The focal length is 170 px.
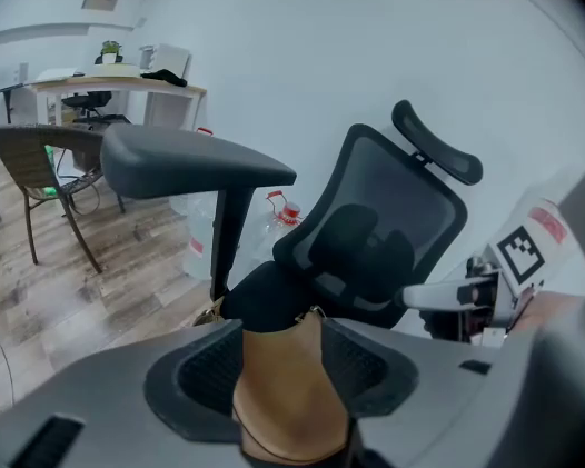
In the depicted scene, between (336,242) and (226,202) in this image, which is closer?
(226,202)

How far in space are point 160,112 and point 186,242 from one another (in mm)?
1318

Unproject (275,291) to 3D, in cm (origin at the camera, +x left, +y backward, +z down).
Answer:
(4.3, -40.8, 14.7)

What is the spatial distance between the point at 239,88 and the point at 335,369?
3.768 feet

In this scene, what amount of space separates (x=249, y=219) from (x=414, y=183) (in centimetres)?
60.5

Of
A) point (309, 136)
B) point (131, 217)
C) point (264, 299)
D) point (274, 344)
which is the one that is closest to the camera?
point (274, 344)

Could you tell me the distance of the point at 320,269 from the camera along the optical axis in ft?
1.792

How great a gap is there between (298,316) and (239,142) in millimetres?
916

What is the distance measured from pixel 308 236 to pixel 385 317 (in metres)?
0.393

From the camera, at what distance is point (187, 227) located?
93.5 cm

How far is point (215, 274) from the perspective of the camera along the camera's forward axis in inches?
11.04

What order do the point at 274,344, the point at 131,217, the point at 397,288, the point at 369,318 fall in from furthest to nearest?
1. the point at 131,217
2. the point at 369,318
3. the point at 397,288
4. the point at 274,344

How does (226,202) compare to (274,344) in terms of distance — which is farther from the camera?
(274,344)

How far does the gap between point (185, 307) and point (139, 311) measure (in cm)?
20.2

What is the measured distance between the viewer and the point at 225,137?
34.83 inches

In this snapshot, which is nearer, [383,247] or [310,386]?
[310,386]

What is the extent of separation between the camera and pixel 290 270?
1.791 feet

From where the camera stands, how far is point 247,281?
39.2 cm

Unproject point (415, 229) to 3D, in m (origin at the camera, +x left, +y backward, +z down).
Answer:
(-0.400, -0.483, -0.015)

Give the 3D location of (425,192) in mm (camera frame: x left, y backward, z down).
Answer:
(-456, -488, -140)

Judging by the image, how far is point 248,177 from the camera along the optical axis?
156 millimetres

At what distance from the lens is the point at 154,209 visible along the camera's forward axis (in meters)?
0.894

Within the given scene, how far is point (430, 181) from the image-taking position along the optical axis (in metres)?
0.489
